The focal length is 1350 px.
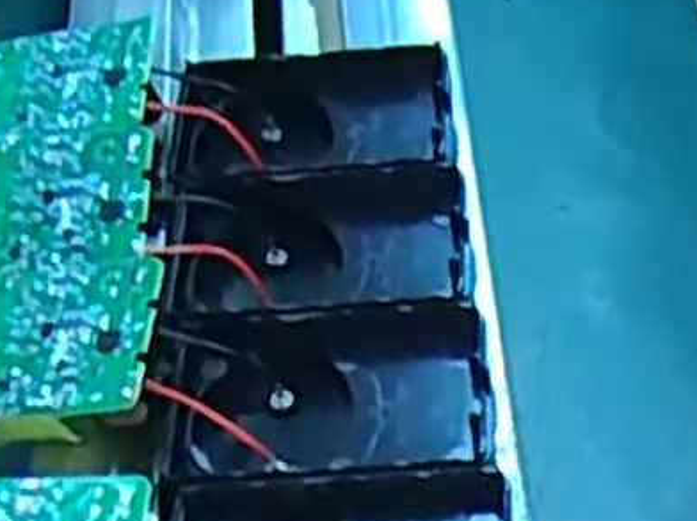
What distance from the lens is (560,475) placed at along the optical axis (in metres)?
0.36

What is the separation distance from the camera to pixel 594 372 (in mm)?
381

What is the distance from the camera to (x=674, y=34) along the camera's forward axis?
44.8 centimetres

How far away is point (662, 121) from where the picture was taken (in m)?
0.43

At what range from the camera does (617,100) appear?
0.44 meters

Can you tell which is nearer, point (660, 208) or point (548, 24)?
point (660, 208)

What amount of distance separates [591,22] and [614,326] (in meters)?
0.12

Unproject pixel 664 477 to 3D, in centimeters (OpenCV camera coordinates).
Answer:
(8.5, 5.9, 35.8)

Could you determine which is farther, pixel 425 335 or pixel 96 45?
pixel 96 45

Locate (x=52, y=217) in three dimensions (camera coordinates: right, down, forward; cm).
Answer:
(-6.8, -1.0, 32.3)

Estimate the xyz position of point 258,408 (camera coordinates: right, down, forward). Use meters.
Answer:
(-0.021, 0.035, 0.323)

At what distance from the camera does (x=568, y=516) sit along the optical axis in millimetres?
354

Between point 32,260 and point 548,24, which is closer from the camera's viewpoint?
point 32,260

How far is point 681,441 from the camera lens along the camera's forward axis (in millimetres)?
364

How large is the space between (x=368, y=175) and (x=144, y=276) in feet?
0.22

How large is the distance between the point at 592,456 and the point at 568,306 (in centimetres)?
4.9

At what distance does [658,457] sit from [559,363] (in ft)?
0.13

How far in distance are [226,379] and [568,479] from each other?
0.331ft

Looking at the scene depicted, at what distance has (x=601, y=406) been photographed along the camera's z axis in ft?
1.23

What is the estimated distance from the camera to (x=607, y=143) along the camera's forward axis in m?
0.43

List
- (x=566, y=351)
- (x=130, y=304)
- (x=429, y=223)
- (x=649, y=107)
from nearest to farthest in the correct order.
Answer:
1. (x=130, y=304)
2. (x=429, y=223)
3. (x=566, y=351)
4. (x=649, y=107)

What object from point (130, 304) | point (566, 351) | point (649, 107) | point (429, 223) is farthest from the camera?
point (649, 107)

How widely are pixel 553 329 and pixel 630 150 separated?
0.07m
